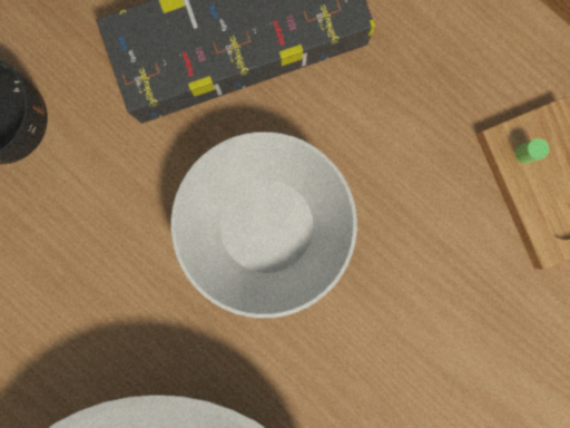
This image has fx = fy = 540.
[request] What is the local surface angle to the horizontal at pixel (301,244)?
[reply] ~1°.
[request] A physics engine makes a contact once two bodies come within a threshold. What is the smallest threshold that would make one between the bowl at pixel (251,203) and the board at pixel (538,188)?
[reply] ~10.4 cm.
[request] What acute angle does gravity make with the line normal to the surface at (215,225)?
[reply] ~64°.
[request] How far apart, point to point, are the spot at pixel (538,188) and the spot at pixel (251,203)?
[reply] ~18.1 cm.
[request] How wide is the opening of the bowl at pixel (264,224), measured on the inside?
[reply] ~10.0 cm.
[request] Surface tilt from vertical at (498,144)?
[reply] ~90°.
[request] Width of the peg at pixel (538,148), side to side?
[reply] ~1.3 cm.
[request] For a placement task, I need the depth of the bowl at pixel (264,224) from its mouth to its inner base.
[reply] ~4.5 cm.
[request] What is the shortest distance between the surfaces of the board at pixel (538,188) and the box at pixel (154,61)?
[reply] ~9.2 cm.
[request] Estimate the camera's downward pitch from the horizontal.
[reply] ~87°.
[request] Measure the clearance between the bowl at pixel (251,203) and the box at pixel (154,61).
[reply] ~4.1 cm.
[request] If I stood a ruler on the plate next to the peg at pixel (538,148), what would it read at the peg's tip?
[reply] ~1.8 cm.
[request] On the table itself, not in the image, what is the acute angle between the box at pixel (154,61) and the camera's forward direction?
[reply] ~70°.
